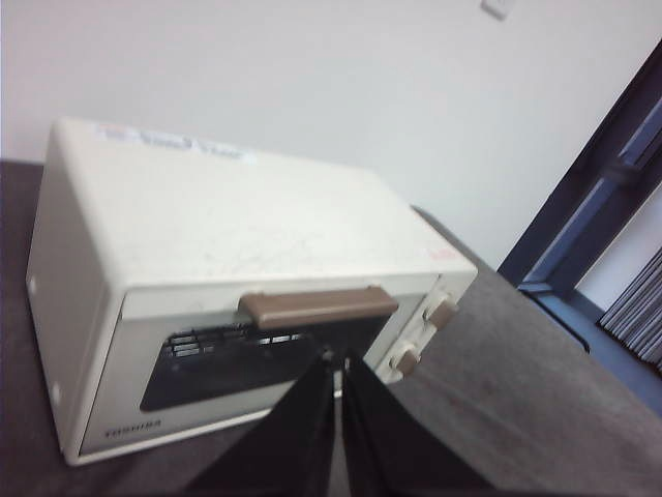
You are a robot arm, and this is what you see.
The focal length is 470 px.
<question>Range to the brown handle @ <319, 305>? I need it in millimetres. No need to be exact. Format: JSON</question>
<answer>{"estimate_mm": 336}</answer>
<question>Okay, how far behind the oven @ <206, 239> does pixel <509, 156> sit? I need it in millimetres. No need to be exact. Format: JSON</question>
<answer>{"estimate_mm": 1030}</answer>
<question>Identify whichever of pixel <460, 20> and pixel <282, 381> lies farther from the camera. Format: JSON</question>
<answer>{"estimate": "pixel <460, 20>"}</answer>
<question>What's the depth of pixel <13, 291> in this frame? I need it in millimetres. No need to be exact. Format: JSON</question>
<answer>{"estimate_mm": 481}</answer>
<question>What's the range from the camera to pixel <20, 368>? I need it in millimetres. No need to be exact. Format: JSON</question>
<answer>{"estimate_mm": 416}</answer>
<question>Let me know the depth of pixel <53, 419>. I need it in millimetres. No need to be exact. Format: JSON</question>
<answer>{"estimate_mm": 391}</answer>
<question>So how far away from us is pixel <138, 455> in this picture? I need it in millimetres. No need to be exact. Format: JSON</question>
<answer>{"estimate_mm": 396}</answer>
